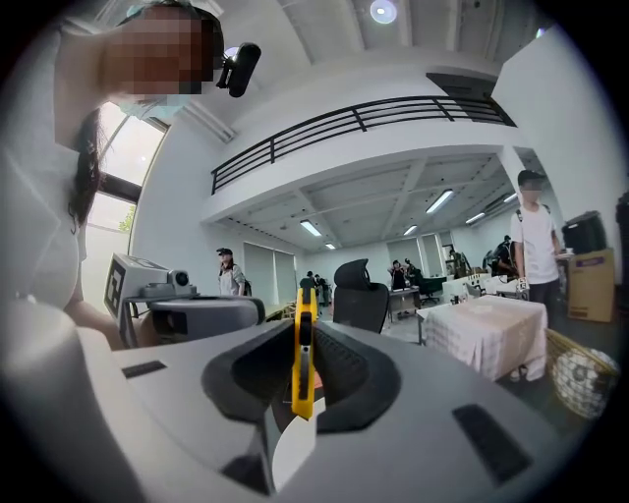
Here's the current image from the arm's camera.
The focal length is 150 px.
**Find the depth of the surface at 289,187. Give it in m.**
about 2.008 metres

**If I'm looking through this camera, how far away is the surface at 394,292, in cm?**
about 319.1 centimetres

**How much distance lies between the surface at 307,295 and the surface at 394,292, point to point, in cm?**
about 379.2 centimetres

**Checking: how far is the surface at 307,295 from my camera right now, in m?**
about 0.118 metres

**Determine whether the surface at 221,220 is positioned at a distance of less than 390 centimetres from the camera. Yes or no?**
yes

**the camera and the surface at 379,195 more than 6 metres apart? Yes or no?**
no

